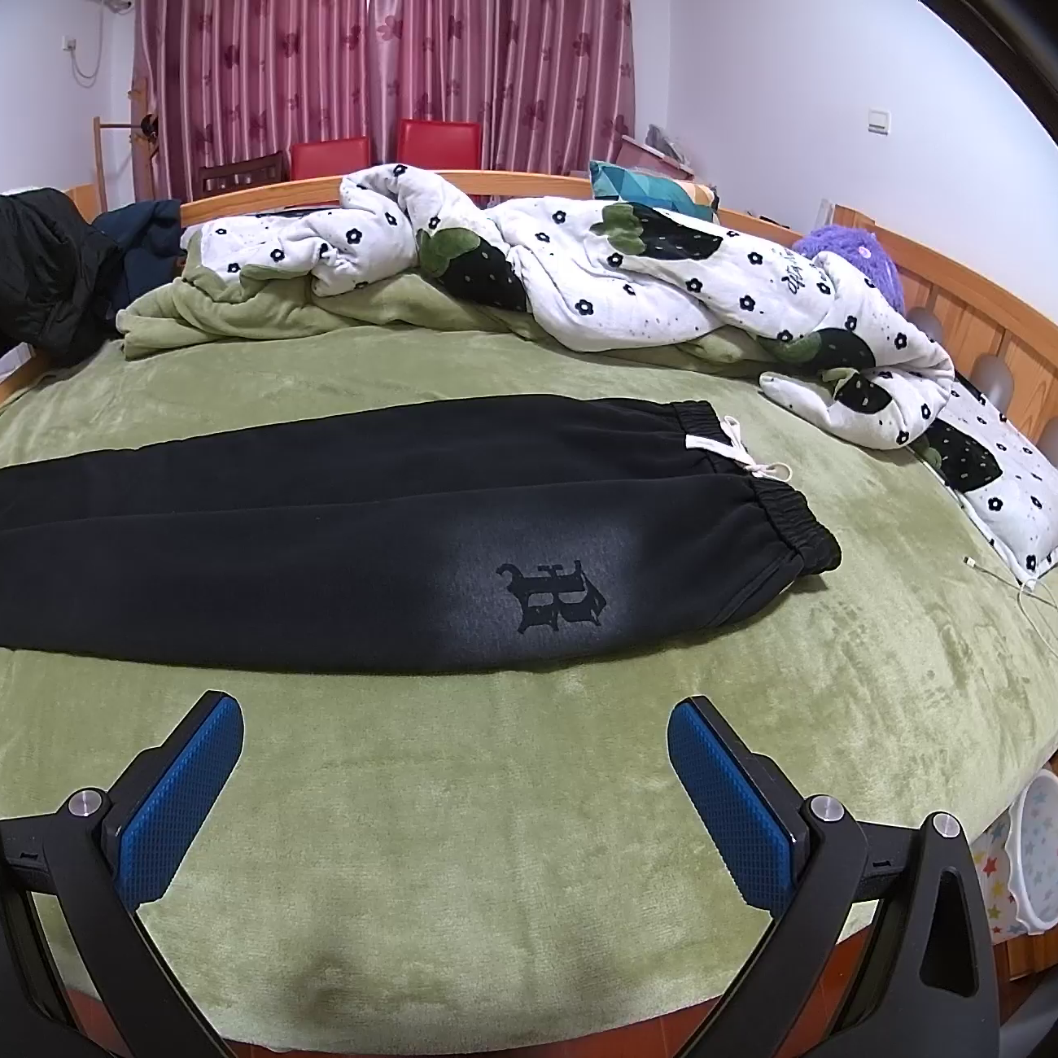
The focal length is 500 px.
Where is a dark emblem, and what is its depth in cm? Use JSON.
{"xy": [552, 607], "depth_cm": 32.5}
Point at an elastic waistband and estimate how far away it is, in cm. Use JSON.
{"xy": [781, 521], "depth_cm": 36.5}
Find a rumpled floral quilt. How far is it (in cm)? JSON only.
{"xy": [609, 260], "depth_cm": 65.5}
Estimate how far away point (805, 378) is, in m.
0.613
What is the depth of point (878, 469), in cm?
52.3
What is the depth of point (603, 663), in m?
0.317
